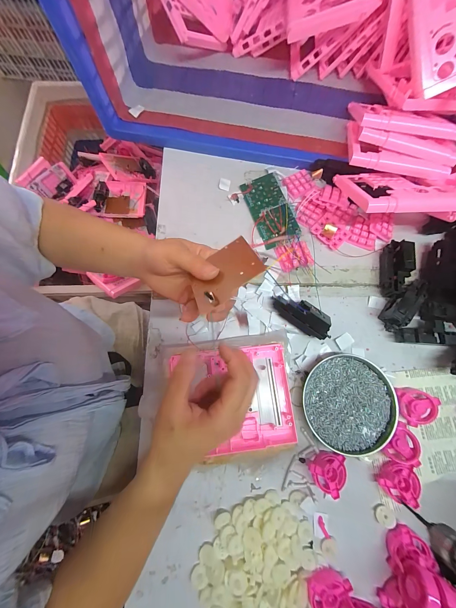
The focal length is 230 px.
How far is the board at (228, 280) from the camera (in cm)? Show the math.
Edge pixels: (254, 251), (199, 313)
Physical size ≈ 8.3 cm
Apparent size = √((254 - 199)² + (313 - 251)²) = 83 px
Distance = focal length · physical size / apparent size = 230 · 8.3 / 83 = 23.0 cm
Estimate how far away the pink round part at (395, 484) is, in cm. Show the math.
Edge pixels: (374, 474), (421, 490)
Physical size ≈ 6.9 cm
Apparent size = √((421 - 374)² + (490 - 474)²) = 50 px
Distance = focal length · physical size / apparent size = 230 · 6.9 / 50 = 31.7 cm
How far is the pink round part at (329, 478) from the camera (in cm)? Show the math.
Edge pixels: (333, 453), (334, 499)
Physical size ≈ 6.6 cm
Apparent size = √((334 - 333)² + (499 - 453)²) = 46 px
Distance = focal length · physical size / apparent size = 230 · 6.6 / 46 = 33.0 cm
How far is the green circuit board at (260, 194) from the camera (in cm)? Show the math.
Edge pixels: (240, 185), (256, 220)
Physical size ≈ 7.3 cm
Apparent size = √((256 - 240)² + (220 - 185)²) = 38 px
Distance = focal length · physical size / apparent size = 230 · 7.3 / 38 = 44.2 cm
